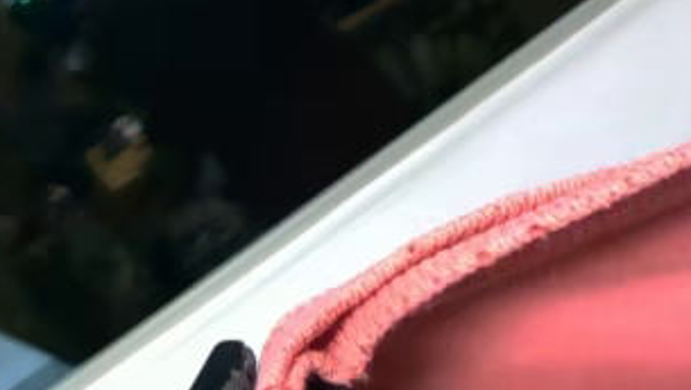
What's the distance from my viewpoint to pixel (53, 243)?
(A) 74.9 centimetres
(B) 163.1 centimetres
(A) 74.9 centimetres
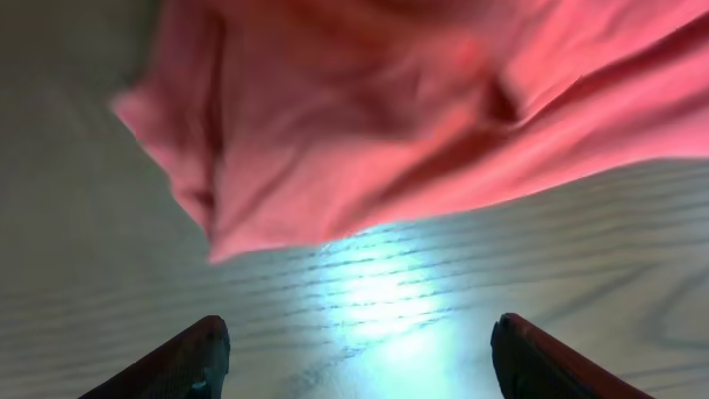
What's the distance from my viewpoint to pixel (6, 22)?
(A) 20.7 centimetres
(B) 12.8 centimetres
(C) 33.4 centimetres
(B) 12.8 centimetres
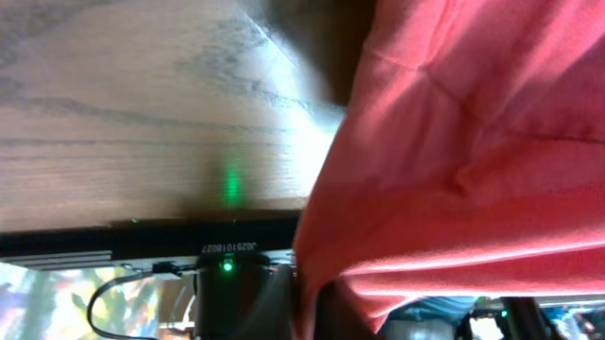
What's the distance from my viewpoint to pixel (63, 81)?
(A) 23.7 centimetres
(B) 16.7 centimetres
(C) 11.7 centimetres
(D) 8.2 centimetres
(C) 11.7 centimetres
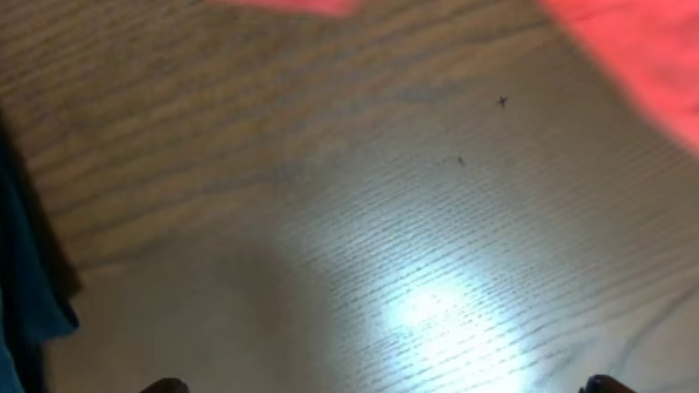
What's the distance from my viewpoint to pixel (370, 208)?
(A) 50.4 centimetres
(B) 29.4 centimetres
(B) 29.4 centimetres
